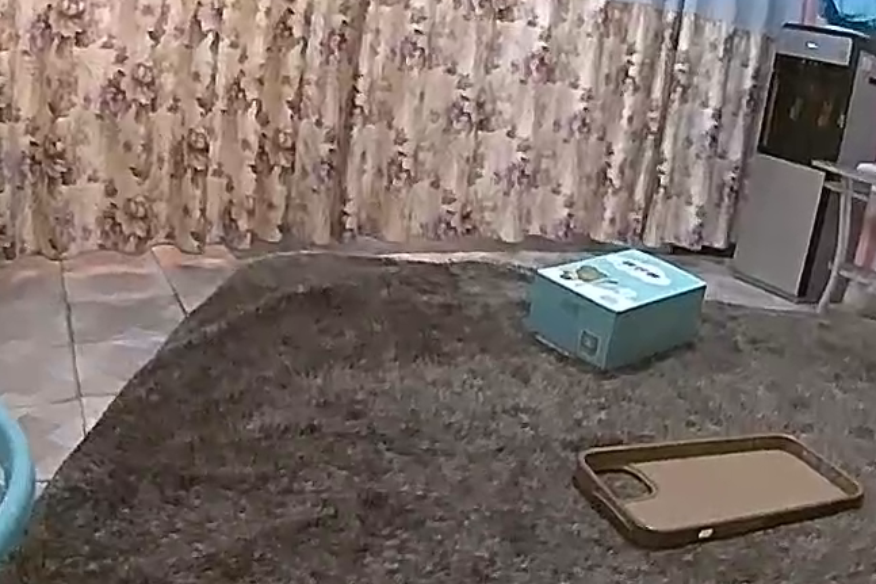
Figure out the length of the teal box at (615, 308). The span of the teal box at (615, 308) along its longest direction is 129 mm.
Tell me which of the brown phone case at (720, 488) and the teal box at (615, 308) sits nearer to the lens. Depth-wise, of the brown phone case at (720, 488) and the teal box at (615, 308), the nearer is the brown phone case.
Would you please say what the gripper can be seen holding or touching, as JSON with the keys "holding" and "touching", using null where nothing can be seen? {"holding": null, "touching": null}
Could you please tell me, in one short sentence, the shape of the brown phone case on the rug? It is a rectangle with rounded corners.
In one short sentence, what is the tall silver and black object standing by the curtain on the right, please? It appears to be a water dispenser.
